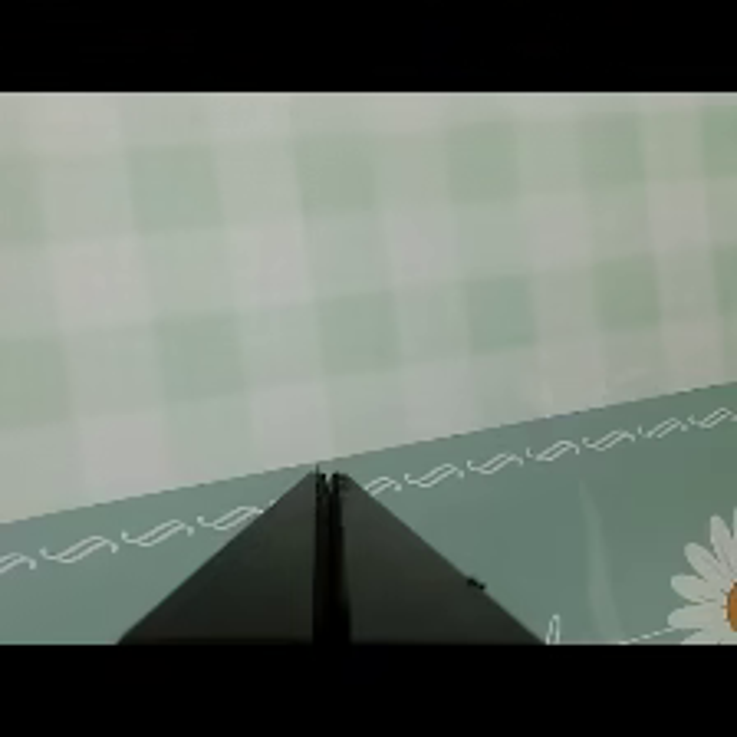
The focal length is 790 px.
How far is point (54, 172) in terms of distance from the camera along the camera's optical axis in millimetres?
345

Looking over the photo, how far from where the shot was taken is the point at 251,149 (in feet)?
1.214

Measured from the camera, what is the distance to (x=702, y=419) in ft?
1.471

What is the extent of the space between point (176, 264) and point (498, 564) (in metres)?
0.223

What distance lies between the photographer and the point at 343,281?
15.17 inches

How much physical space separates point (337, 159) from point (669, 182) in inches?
7.56

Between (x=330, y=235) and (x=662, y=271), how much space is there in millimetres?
192

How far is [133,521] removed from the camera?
359 millimetres

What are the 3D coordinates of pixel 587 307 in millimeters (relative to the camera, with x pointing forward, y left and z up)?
(425, -131, 40)

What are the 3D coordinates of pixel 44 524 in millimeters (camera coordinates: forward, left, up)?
(348, 131, -63)

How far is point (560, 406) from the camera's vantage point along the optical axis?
422 millimetres

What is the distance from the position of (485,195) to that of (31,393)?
240 millimetres

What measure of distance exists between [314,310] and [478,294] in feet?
0.288

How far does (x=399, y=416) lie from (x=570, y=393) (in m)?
0.098

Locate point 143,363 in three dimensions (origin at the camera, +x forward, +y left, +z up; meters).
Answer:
(0.358, 0.091, 0.008)

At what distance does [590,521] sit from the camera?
0.429 metres

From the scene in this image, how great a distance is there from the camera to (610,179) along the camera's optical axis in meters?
0.427

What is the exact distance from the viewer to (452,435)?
40.4 cm
